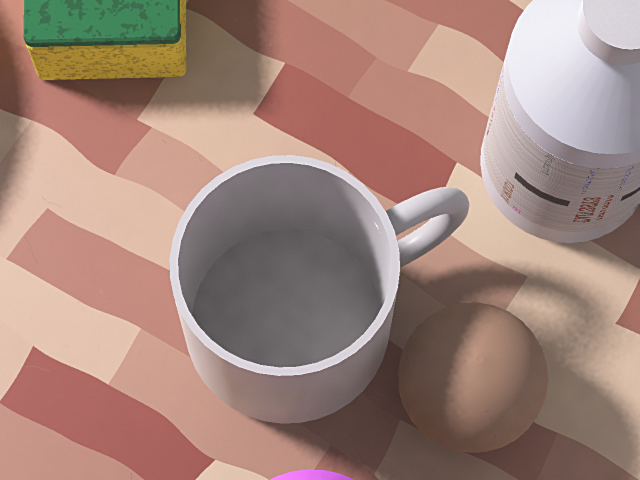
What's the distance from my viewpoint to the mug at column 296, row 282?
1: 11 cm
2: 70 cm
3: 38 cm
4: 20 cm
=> 2
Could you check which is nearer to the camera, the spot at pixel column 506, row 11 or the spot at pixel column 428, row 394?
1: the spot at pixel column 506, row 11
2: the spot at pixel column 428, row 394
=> 2
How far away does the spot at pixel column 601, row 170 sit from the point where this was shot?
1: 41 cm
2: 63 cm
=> 2
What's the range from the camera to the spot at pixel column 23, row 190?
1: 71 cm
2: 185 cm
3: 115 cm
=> 1
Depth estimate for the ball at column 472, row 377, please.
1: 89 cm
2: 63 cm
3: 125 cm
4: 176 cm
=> 2
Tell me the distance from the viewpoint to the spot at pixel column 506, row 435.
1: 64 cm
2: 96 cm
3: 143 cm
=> 1
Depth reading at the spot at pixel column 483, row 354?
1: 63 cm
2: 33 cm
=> 1
